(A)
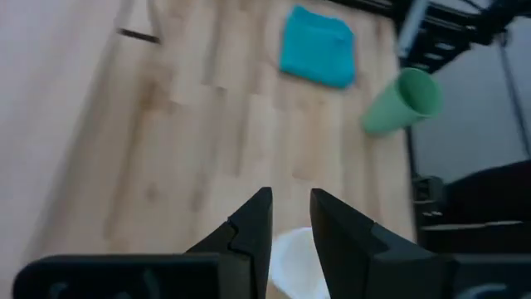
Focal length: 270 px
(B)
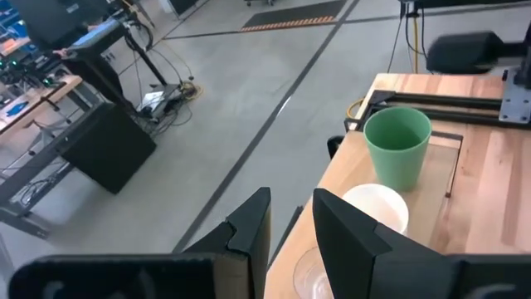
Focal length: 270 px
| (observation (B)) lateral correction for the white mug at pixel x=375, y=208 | right |
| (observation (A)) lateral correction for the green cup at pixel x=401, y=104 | right |
